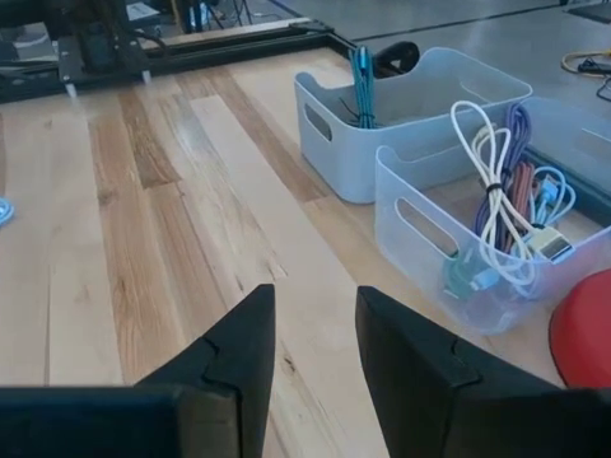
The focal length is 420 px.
To point right at the white bin at pixel 449,78, I need to shift 17.5 centimetres to the right and 5.5 centimetres up.
Along where the gripper points, the separation between its tips and the white bin at pixel 449,78 is 38.7 centimetres.
